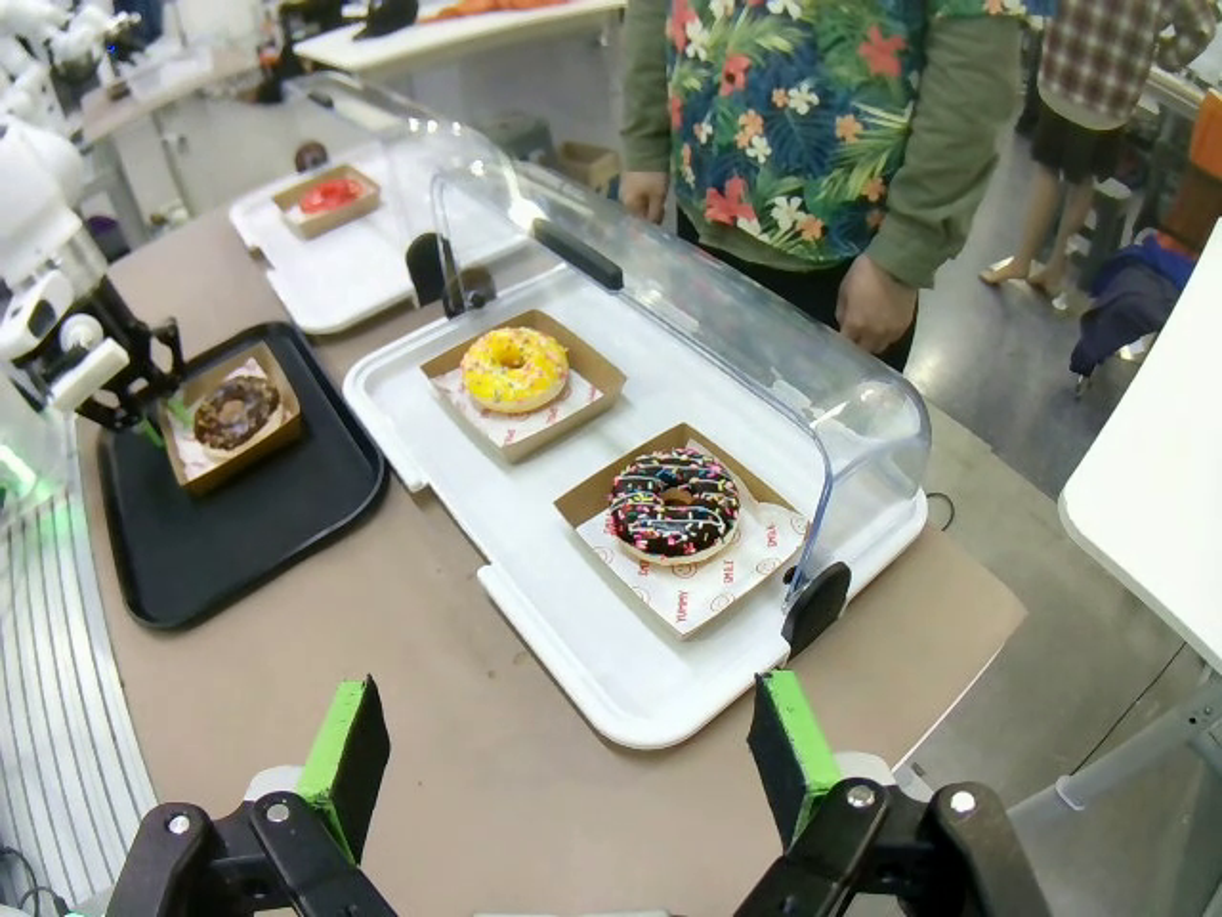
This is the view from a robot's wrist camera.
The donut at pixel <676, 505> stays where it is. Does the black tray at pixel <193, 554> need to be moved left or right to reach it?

right

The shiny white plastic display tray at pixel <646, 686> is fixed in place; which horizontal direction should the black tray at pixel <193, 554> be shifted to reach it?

right

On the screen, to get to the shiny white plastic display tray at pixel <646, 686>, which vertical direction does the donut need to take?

down

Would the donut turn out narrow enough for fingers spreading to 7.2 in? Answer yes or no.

yes

